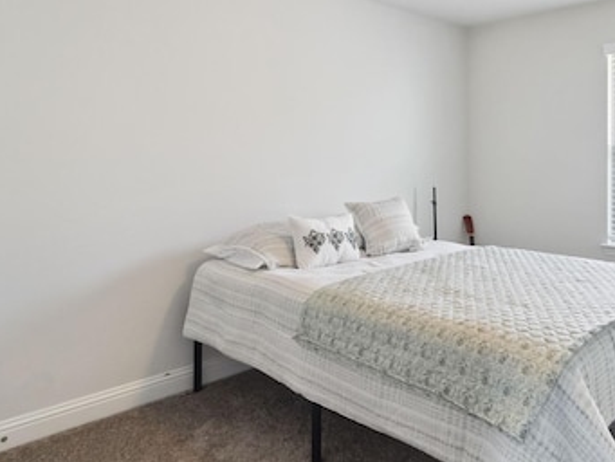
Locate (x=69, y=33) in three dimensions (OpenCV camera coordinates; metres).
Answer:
(-1.11, -0.94, 2.56)

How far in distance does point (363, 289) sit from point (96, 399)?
4.84 ft

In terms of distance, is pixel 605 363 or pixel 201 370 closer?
pixel 605 363

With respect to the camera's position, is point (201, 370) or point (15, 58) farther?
point (201, 370)

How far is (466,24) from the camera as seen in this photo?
14.1ft

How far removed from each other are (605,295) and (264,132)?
2080mm

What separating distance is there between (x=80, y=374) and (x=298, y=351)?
1.14 metres

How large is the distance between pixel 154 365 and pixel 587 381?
2.18 metres

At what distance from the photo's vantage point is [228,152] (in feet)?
10.3

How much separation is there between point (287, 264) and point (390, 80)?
1.83 metres

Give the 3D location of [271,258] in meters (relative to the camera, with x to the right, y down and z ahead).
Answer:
(-0.17, 0.14, 2.81)

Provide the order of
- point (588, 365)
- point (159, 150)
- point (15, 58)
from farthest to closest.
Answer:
point (159, 150), point (15, 58), point (588, 365)

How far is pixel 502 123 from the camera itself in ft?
14.0

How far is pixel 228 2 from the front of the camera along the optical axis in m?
3.03

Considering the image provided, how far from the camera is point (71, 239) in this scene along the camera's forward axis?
2676 millimetres

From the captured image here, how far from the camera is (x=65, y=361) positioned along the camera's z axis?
2726 mm

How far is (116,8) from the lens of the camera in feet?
8.77

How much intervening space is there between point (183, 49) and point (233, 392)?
190 cm

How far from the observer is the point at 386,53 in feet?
12.6

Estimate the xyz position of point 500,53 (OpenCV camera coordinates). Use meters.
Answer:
(1.63, -1.50, 4.20)

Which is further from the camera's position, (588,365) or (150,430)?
(150,430)

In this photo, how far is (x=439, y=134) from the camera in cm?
432

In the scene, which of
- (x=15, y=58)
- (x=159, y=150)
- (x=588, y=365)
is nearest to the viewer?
(x=588, y=365)
